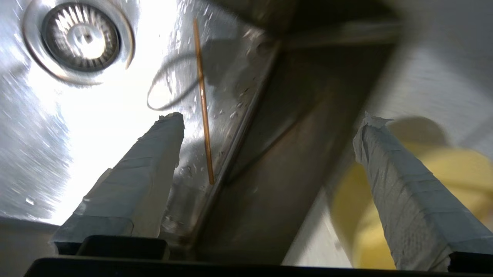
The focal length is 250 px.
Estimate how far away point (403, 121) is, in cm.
20.5
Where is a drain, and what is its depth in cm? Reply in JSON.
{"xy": [79, 34], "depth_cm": 29.9}
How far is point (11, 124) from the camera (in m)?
0.307
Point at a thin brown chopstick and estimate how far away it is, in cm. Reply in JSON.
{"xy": [195, 24], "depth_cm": 33.2}
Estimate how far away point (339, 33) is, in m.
0.250
